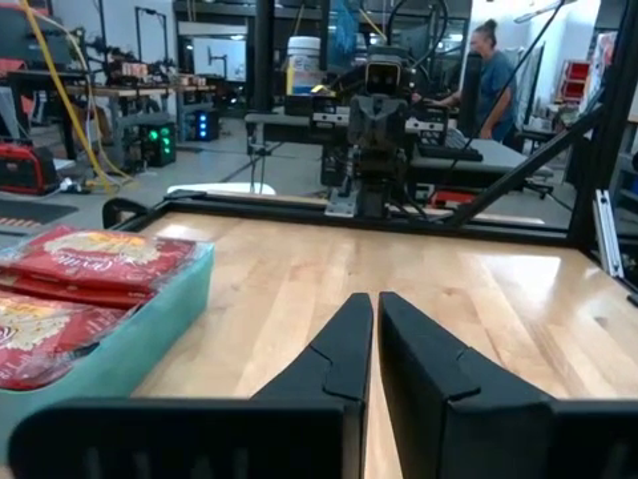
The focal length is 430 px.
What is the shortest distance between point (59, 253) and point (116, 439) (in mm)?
438

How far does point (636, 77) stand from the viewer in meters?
0.62

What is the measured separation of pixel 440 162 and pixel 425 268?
0.55 m

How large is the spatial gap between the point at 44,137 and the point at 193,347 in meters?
4.73

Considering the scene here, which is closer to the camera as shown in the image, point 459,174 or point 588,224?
point 588,224

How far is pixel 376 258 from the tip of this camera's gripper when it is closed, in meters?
0.52

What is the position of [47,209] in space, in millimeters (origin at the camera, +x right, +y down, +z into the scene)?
(-2027, -223, 3275)

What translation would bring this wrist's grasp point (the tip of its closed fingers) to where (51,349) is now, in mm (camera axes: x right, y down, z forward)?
(-185, 50, 170)

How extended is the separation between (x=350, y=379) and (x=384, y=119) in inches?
19.59

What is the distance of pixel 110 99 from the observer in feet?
14.51

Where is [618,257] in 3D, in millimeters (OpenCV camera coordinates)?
(454, 27, 630)

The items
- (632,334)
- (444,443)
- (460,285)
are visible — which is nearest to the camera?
(444,443)

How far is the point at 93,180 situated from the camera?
3890 millimetres

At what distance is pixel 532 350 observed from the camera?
41.8cm

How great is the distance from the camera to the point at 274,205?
31.77 inches

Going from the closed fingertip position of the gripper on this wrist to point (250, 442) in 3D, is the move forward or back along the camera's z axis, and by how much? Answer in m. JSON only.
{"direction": "back", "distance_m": 0.074}

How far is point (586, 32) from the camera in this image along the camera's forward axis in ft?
16.53

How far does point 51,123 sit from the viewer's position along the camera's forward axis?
4.21m

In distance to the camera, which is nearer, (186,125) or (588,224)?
(588,224)

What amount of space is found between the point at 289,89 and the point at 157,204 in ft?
2.44

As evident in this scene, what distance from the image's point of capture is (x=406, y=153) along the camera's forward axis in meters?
0.73

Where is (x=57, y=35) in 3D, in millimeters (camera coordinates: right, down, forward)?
(-2394, -1872, 4028)

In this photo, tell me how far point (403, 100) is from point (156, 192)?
12.099 ft

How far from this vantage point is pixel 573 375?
383mm

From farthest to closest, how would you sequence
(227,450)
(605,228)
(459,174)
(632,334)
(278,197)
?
(459,174) → (278,197) → (605,228) → (632,334) → (227,450)

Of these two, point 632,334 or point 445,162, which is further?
point 445,162

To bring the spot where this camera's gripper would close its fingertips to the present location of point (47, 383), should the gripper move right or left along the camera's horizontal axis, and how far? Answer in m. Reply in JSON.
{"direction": "left", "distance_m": 0.173}
